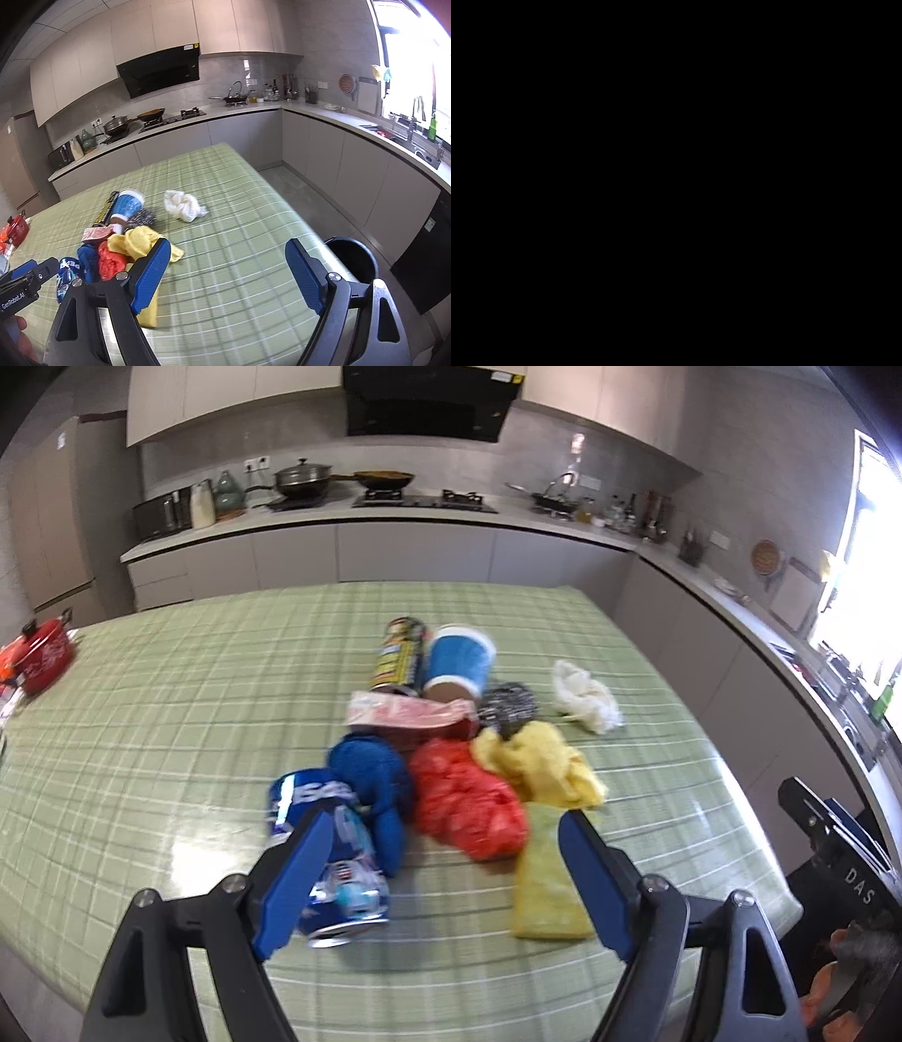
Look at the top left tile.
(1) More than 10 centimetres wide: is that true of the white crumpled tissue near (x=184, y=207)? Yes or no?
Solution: No.
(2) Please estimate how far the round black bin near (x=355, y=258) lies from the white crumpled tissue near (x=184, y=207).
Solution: Approximately 555 millimetres.
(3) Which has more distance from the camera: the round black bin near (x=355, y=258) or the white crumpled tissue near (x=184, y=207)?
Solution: The round black bin.
